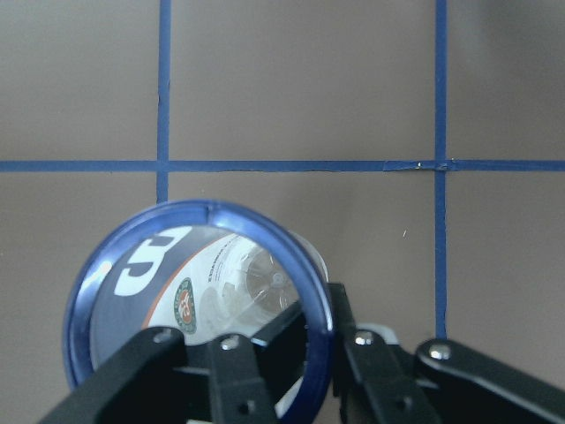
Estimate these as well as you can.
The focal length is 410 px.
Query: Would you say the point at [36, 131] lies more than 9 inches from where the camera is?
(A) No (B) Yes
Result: B
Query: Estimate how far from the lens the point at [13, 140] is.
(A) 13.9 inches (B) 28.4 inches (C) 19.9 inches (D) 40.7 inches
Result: A
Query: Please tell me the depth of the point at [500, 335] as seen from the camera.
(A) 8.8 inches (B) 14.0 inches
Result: B
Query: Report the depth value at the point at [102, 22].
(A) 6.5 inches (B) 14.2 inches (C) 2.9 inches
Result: B
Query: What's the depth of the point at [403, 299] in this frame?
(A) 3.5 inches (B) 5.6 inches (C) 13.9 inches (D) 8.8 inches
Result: C
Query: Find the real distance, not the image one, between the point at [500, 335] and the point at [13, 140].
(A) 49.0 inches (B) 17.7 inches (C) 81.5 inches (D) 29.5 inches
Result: B
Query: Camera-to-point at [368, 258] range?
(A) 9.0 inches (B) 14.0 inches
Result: B
